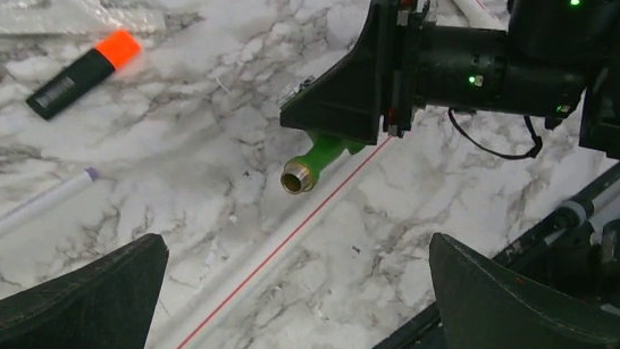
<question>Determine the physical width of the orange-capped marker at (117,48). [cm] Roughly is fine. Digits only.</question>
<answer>3</answer>
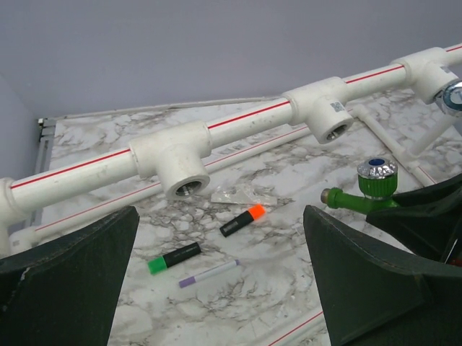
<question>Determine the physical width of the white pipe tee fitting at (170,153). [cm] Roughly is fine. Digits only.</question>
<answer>6</answer>
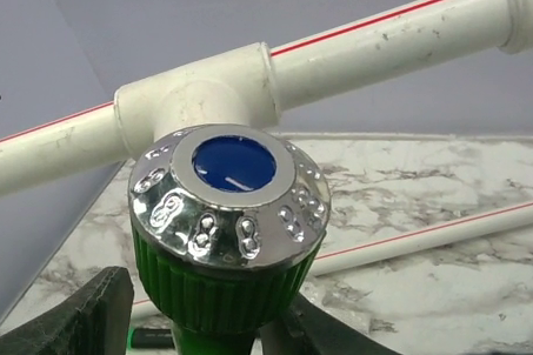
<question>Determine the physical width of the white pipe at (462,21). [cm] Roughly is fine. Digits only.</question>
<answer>2</answer>
